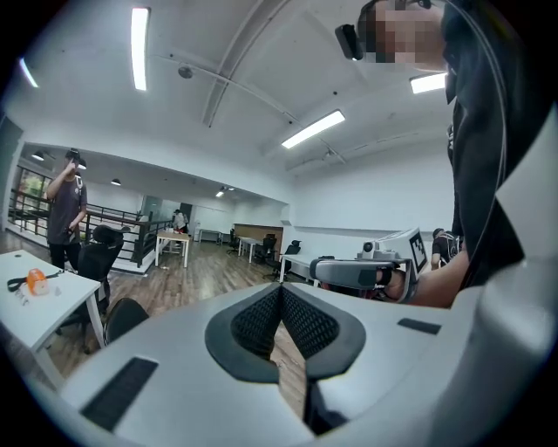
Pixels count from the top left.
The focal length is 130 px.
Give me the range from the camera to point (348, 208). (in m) Around 2.65 m
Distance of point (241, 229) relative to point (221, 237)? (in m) Around 1.05 m
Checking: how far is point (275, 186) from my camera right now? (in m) Around 3.61 m
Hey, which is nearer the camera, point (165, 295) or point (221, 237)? Point (165, 295)
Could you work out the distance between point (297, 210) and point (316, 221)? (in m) Around 0.76 m
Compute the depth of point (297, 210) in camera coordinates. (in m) Around 3.82 m
